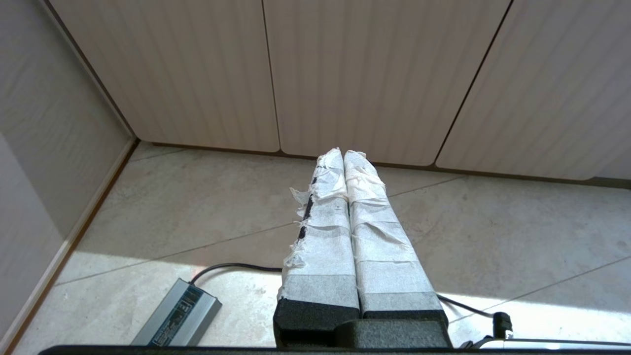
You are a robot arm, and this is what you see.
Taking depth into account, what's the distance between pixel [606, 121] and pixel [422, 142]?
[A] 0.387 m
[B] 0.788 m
A
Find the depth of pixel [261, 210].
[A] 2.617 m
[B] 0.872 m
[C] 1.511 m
B
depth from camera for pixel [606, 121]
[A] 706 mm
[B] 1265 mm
A
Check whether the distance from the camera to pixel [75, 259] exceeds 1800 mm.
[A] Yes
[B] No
B
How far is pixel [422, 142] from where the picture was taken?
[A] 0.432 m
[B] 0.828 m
B
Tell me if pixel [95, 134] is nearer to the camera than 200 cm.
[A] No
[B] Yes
B
